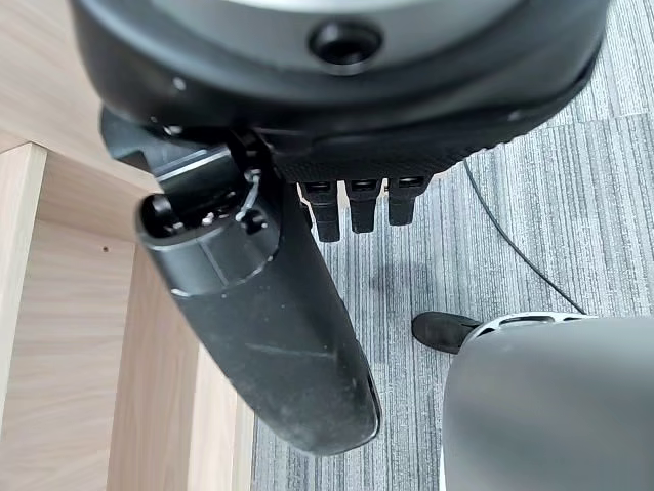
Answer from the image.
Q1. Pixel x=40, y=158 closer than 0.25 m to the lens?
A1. no

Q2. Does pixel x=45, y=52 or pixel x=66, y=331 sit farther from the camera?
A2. pixel x=66, y=331

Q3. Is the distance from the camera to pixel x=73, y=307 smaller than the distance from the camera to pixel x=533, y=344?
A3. no

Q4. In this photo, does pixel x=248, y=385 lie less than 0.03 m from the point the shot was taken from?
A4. no

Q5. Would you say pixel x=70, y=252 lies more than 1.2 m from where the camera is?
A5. no

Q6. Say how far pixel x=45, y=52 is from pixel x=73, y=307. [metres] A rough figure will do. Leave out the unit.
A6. 0.53

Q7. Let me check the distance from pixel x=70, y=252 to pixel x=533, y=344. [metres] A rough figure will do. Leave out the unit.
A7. 0.74

